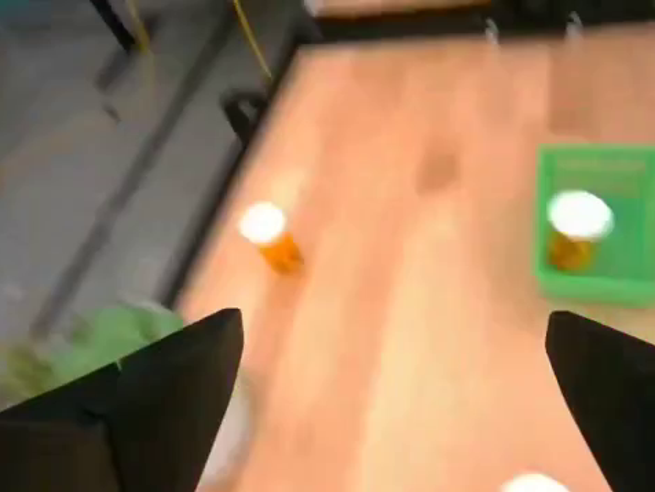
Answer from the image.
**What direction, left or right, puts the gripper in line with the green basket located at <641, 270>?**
right

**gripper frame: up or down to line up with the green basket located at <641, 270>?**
down

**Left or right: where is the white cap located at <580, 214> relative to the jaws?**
right

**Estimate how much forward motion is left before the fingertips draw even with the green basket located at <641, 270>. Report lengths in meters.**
0.283

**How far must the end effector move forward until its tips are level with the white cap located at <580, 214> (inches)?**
10.7

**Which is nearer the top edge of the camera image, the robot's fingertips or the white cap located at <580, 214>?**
the white cap located at <580, 214>

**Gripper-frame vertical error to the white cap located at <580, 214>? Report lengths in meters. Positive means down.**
0.044

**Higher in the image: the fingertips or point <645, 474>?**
the fingertips

